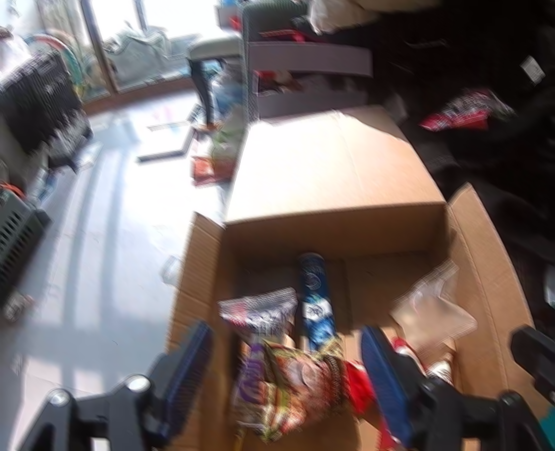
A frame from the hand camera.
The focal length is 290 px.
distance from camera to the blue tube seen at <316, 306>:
27.2 cm
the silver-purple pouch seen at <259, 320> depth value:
22.3 cm
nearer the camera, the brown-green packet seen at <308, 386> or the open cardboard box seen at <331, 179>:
the brown-green packet
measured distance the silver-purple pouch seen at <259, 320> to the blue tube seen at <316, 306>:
7.3 cm
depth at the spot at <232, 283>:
28.6 cm
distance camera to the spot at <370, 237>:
29.9 cm
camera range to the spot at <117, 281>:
81.2 cm
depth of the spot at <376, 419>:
21.2 cm
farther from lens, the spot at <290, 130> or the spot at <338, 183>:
the spot at <290, 130>
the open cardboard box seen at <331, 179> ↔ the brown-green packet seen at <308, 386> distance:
21.1 cm
